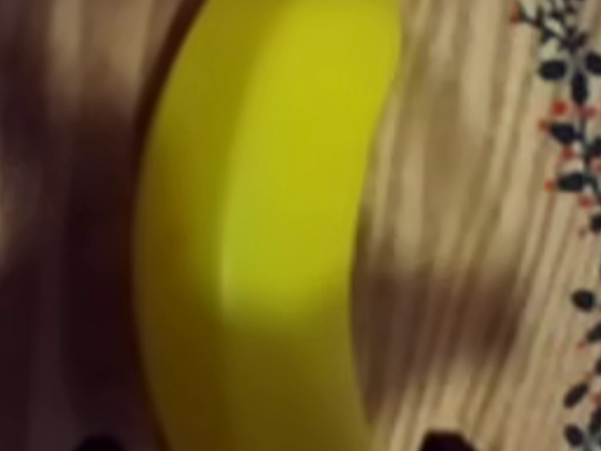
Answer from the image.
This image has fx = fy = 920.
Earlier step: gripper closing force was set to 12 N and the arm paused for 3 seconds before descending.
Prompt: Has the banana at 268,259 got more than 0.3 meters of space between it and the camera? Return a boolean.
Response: False

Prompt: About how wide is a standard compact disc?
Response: A standard compact disc is about 120 millimetres across.

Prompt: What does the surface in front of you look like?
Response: It has a light brown wood-grain look, with a printed pattern of dark leaves and small red dots along the right side.

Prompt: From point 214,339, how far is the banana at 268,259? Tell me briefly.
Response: Approximately 0.013 meters.

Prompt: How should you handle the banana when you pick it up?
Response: Grip it gently around the middle, with just enough force to lift it without squashing it.

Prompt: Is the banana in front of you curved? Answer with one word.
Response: Yes

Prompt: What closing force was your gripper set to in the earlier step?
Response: The gripper closing force was set to 12 N.

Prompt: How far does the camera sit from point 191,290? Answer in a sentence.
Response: That's 0.129 meters.

